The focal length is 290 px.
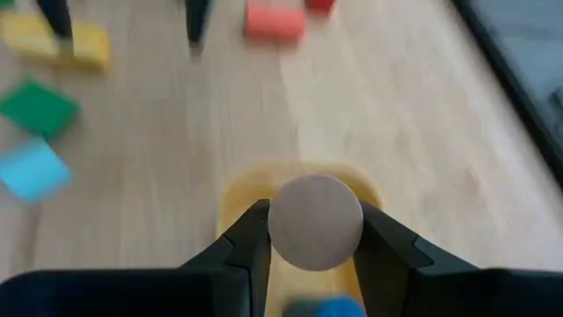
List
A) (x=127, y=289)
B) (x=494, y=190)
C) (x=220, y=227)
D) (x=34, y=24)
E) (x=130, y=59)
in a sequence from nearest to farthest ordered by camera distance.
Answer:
(x=127, y=289), (x=220, y=227), (x=34, y=24), (x=130, y=59), (x=494, y=190)

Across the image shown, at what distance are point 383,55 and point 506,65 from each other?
0.176 meters

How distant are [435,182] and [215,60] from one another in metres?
0.243

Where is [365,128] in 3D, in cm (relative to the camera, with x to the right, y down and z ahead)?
(8.1, -3.1, 28.3)

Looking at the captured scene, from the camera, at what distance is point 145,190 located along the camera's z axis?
204 millimetres

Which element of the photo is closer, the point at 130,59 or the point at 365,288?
the point at 365,288

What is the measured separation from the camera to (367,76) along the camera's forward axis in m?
0.317

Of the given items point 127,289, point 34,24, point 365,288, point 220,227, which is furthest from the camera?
point 34,24

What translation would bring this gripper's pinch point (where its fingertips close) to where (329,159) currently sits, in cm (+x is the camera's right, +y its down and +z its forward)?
(3.1, -1.8, 14.7)

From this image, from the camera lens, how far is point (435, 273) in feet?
0.178

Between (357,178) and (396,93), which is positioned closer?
(357,178)

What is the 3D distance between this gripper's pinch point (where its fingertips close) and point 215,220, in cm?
11.9

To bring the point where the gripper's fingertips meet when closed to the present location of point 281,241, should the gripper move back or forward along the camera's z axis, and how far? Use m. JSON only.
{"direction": "back", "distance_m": 0.023}

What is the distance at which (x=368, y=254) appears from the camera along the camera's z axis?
82 millimetres

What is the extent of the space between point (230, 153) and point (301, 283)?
11.3cm

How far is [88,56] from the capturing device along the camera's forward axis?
0.218 metres

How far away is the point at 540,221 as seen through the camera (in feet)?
0.950

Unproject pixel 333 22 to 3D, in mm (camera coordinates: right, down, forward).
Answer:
(61, -165, 343)

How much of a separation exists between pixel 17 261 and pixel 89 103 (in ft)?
0.384

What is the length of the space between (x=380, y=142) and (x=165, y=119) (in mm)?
198

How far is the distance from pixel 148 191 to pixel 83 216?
0.042m

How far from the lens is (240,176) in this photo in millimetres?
170

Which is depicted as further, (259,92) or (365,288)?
(259,92)

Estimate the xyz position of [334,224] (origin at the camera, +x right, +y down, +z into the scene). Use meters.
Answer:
(0.015, 0.020, 0.086)

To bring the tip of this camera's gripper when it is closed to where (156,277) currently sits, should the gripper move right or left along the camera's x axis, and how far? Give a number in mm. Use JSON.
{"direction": "left", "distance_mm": 27}

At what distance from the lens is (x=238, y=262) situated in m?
0.061

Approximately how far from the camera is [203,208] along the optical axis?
209mm
